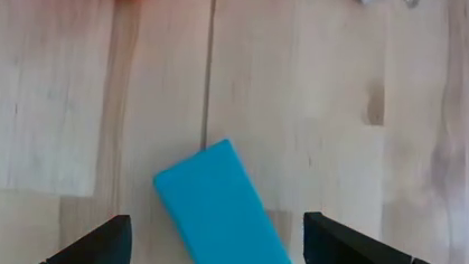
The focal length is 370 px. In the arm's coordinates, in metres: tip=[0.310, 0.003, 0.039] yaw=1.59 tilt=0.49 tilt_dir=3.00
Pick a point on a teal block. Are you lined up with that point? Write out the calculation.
Teal block: at (224, 225)
Spot straight below the gripper: (211, 229)
Gap right in the image: about 0.005 m
Gap up in the image: about 0.002 m
Image right, in the arm's axes = (cos(yaw), sin(yaw)) = (cos(1.59), sin(1.59)) = (-0.019, 1.000)
Image up, in the arm's axes = (-sin(yaw), cos(yaw)) = (-1.000, -0.019)
Move = gap right * image right + gap up * image up = 0.005 * (-0.019, 1.000) + 0.002 * (-1.000, -0.019) = (-0.002, 0.005) m
Target = tip + move = (0.310, 0.003) + (-0.002, 0.005) = (0.308, 0.008) m
Length of the move = sqrt((-0.002)^2 + 0.005^2) = 0.005 m
Lined up (within 0.02 m)? 0.005 < 0.02, so yes
